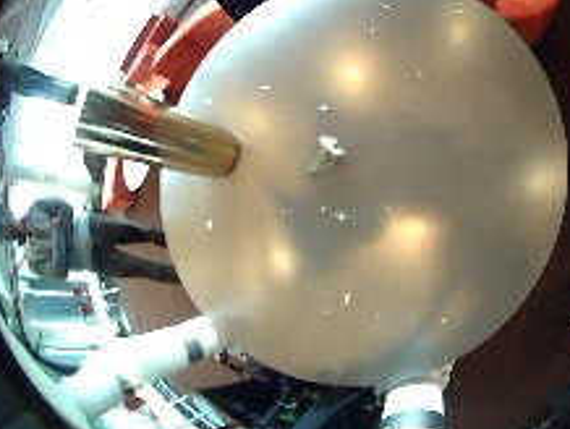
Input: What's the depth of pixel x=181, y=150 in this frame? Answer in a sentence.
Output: From the lens, pixel x=181, y=150 is about 28.2 cm away.
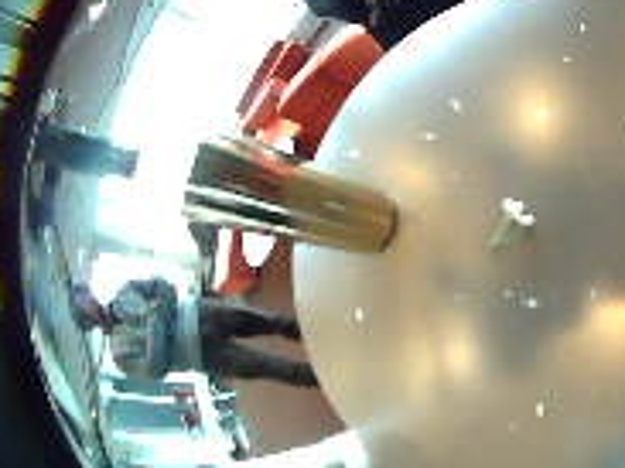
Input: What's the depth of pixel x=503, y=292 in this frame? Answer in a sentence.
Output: From the lens, pixel x=503, y=292 is about 21.2 cm away.
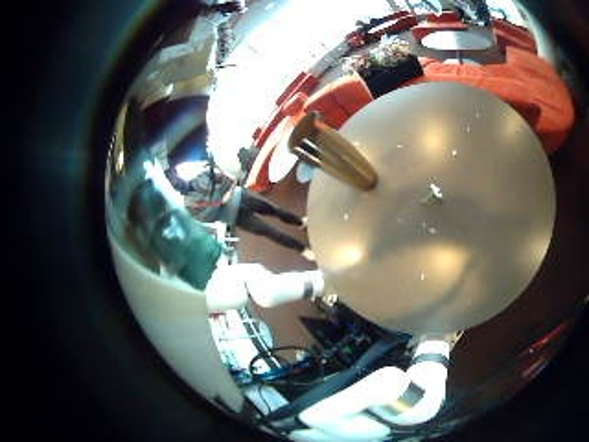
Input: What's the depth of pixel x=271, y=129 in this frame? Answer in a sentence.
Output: From the lens, pixel x=271, y=129 is about 332.7 cm away.
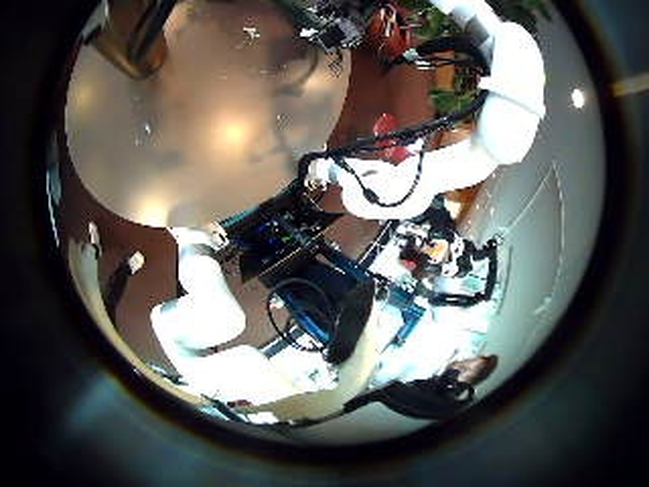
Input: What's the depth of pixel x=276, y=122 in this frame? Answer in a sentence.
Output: From the lens, pixel x=276, y=122 is about 36.9 cm away.
